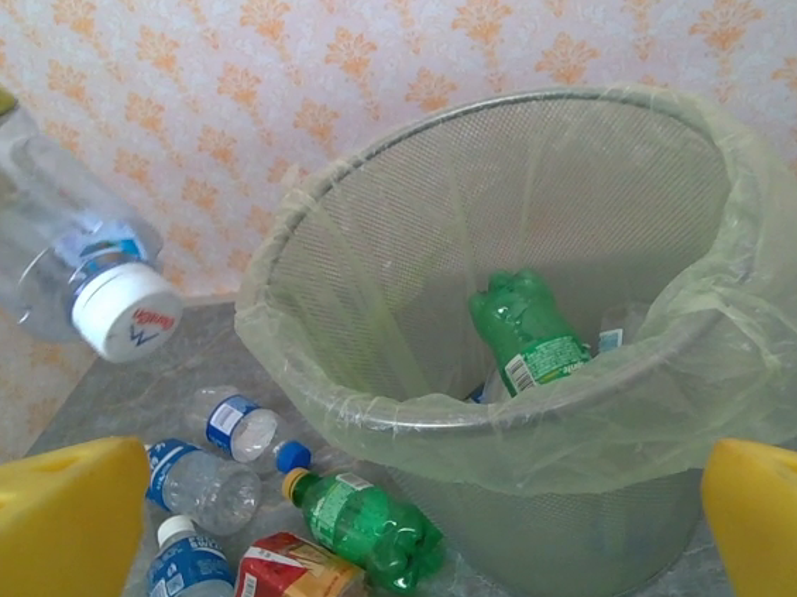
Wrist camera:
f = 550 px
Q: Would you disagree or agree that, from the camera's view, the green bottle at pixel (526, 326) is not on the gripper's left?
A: agree
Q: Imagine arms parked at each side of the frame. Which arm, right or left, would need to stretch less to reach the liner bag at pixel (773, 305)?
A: right
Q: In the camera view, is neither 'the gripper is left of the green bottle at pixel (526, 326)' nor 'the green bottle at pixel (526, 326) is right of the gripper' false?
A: yes
